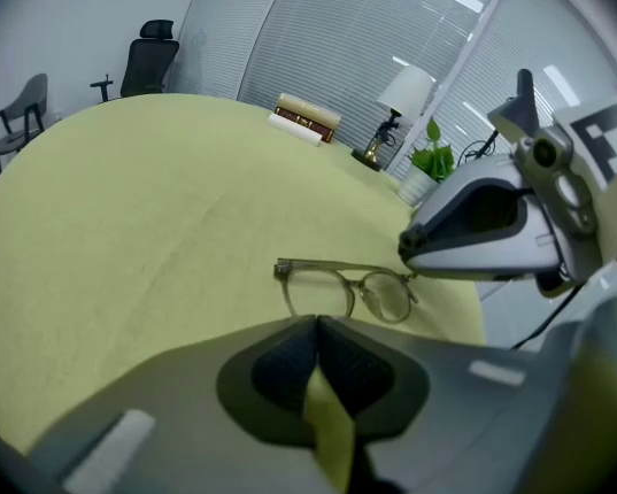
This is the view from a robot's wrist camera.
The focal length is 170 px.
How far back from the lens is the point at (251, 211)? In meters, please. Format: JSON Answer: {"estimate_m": 0.164}
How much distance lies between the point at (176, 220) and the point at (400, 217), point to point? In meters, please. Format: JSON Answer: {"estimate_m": 0.372}
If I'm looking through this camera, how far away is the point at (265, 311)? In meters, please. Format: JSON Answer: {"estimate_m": 0.111}
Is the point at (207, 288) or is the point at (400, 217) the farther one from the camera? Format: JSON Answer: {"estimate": "point at (400, 217)"}
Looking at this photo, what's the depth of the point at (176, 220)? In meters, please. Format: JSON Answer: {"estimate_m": 0.123}
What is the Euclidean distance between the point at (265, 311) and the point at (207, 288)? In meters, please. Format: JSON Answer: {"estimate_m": 0.041}
